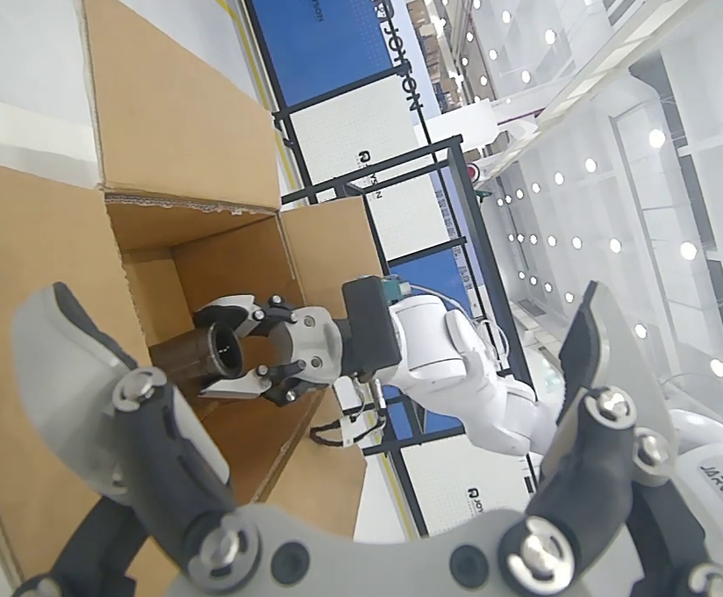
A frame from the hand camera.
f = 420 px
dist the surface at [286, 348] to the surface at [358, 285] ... 10.0 cm
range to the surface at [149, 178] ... 28.0 cm
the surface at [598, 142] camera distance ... 508.4 cm
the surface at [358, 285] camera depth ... 32.3 cm
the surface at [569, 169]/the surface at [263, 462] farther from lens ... the surface at [569, 169]
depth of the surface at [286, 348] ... 37.8 cm
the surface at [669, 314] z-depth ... 478.6 cm
